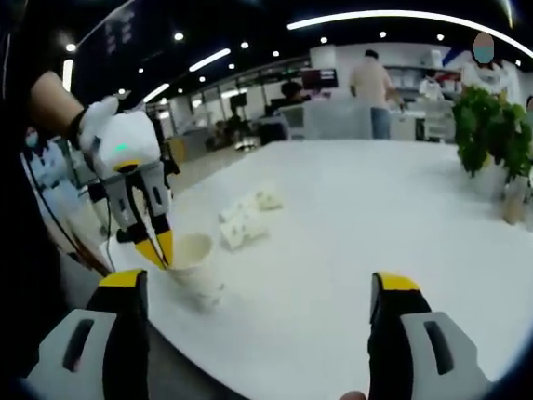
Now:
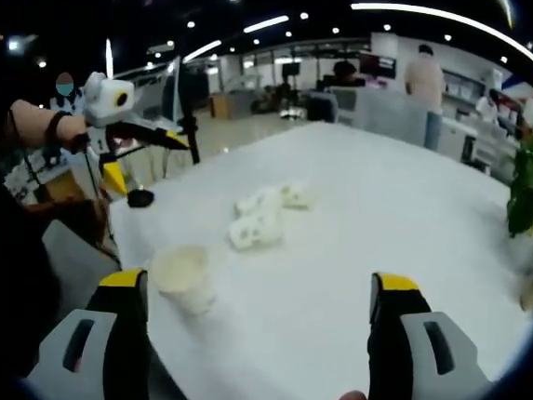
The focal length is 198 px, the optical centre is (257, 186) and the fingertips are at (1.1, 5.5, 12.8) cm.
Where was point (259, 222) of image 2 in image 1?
[245, 219]
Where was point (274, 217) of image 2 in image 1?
[256, 215]
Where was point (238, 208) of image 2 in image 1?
[222, 217]
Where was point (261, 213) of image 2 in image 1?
[245, 213]
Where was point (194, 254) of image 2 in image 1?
[201, 241]
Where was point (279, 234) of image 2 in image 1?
[264, 229]
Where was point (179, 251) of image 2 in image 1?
[189, 238]
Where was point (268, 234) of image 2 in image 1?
[255, 229]
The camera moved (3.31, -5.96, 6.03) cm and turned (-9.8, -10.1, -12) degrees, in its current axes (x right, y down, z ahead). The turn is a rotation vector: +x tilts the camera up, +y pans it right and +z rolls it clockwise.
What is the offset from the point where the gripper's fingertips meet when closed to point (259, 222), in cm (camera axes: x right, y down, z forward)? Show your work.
Match in image 1: (245, 219)
Lens distortion: small
With the camera's turn undone = (245, 219) rotated by (9.8, 10.1, 12) degrees = (277, 186)
Disparity in y = 186 - 222 = -36 px
Pixels from centre = 186 - 186 = 0 px
Depth = (focal length · move down - pixels from centre · move ahead) / disparity = (198 · (-5.96) - 0 · 6.03) / (-36) = (-1180.08 - 0) / (-36) = -1180.08 / (-36) = 32.8 cm
Right of the camera = (x - centre x) · depth / focal length = (259 - 257) · 32.8 / 198 = 0.3 cm
Down from the camera = (y - centre y) · depth / focal length = (222 - 186) · 32.8 / 198 = 6.0 cm
Offset = (right, down, depth) - fingertips = (0.3, 6.0, 32.8) - (1.1, 5.5, 12.8) = (-0.8, 0.5, 20.0) cm
Would the fingertips close on that exact spot? no
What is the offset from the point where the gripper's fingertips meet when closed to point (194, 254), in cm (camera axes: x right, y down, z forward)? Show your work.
Match in image 1: (201, 241)
Lens distortion: small
With the camera's turn undone = (201, 241) rotated by (9.8, 10.1, 12) degrees = (232, 196)
Disparity in y = 196 - 254 = -58 px
Pixels from centre = 196 - 186 = 10 px
Depth = (focal length · move down - pixels from centre · move ahead) / disparity = (198 · (-5.96) - 10 · 6.03) / (-58) = (-1180.08 - 60.3) / (-58) = -1240.38 / (-58) = 21.4 cm
Right of the camera ≈ -7.3 cm
Down from the camera ≈ 7.9 cm
Offset = (right, down, depth) - fingertips = (-7.3, 7.9, 21.4) - (1.1, 5.5, 12.8) = (-8.4, 2.4, 8.6) cm
Would the fingertips close on that exact spot? no
